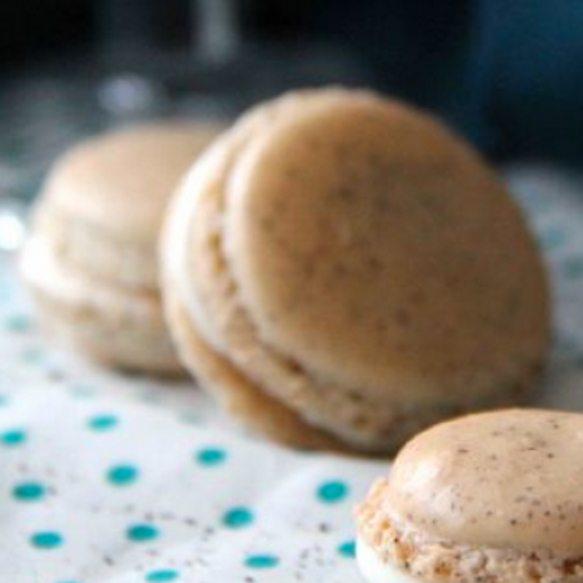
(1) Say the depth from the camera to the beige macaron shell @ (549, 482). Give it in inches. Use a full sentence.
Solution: The beige macaron shell @ (549, 482) is at a depth of 10.1 inches.
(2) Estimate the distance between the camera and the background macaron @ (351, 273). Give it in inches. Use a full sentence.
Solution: The background macaron @ (351, 273) lies at roughly 12.9 inches from the camera.
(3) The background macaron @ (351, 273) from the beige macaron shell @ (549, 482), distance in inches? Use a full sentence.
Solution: The distance from the background macaron @ (351, 273) to the beige macaron shell @ (549, 482) is 3.1 inches.
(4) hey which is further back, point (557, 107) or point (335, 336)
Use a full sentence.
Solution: Ranking point (557, 107) and point (335, 336) by depth, the farther comes out as point (557, 107).
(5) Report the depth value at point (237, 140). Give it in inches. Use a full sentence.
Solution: From the viewpoint of this photo, point (237, 140) is 13.2 inches away.
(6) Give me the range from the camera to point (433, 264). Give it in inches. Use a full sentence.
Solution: The camera sees point (433, 264) at a depth of 13.2 inches.
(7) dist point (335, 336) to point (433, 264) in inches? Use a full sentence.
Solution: In the real scene, point (335, 336) and point (433, 264) are separated by 0.9 inches, point to point.
